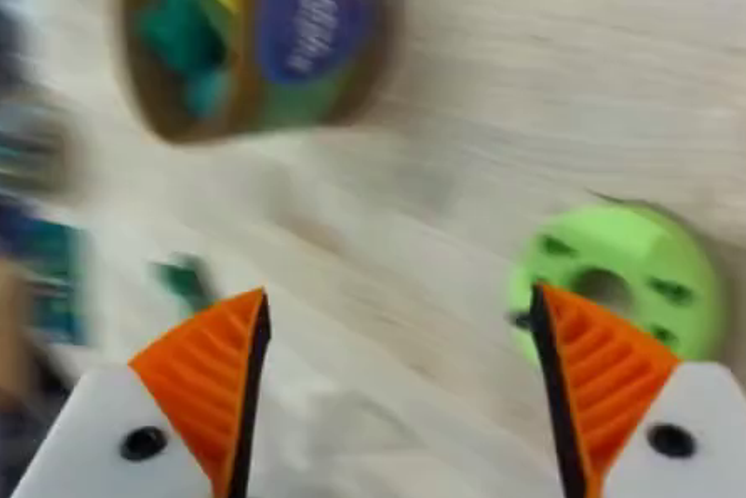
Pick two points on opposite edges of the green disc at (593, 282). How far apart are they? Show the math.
Actual size ≈ 8.8 cm
Edges: (510, 283), (719, 281)
Size in pixels = √((719 - 510)² + (283 - 281)²) = 209 px
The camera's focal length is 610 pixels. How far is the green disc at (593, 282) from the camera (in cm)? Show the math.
Distance from the camera = focal length × actual size / size in pixels = 610 × 8.8 / 209 = 25.7 cm
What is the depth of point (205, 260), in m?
0.528
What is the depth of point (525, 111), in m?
0.293
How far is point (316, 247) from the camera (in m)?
0.420
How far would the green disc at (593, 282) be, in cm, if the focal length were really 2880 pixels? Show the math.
Distance from the camera = focal length × actual size / size in pixels = 2880 × 8.8 / 209 = 121.3 cm
